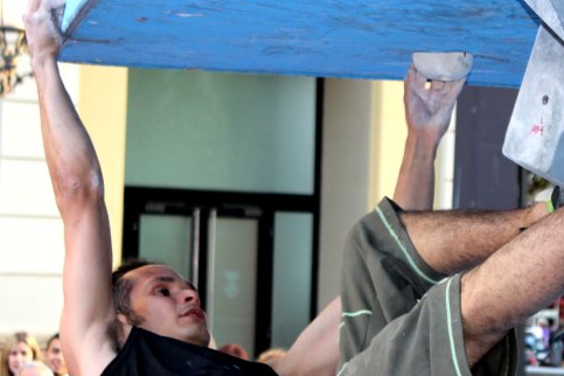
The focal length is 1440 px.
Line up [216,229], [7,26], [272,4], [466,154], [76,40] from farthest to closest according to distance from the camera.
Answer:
[216,229] > [7,26] > [466,154] > [76,40] > [272,4]

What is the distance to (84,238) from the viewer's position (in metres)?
3.22

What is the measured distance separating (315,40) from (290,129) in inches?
505

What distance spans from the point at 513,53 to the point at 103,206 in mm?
999

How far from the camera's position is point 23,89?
13057 millimetres

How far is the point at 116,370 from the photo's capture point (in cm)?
320

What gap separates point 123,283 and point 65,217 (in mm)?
766

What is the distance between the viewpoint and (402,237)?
2.62 metres

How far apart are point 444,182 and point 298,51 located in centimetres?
1039

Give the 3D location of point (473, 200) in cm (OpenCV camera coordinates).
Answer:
(95, 6, 712)

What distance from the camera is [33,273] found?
12908mm

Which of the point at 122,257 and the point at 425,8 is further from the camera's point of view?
the point at 122,257

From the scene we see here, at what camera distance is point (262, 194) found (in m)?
15.5

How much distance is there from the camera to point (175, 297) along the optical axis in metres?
3.88

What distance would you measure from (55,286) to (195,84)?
3.04 m

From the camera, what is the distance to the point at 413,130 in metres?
3.23

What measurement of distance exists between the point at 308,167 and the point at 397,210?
42.5ft

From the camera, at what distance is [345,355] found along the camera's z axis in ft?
8.68

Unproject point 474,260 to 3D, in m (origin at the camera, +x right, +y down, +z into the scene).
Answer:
(0.35, 0.13, 2.58)

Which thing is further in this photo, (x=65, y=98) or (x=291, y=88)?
(x=291, y=88)

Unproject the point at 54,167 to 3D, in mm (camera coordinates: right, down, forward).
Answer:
(-498, -44, 3204)

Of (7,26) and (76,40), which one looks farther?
(7,26)

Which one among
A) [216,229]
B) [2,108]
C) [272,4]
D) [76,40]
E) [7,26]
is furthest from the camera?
[216,229]
